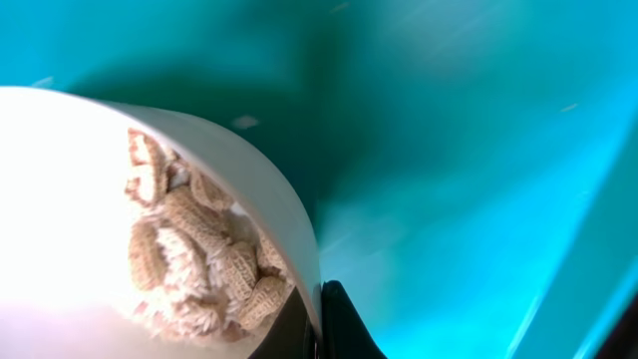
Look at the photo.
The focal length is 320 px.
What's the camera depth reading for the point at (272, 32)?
9.9 cm.
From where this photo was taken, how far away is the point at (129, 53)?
10.4 cm.
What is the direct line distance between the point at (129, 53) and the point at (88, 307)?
9.1 cm.
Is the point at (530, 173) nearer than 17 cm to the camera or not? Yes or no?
Yes.
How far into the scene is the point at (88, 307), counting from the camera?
11.6 cm.
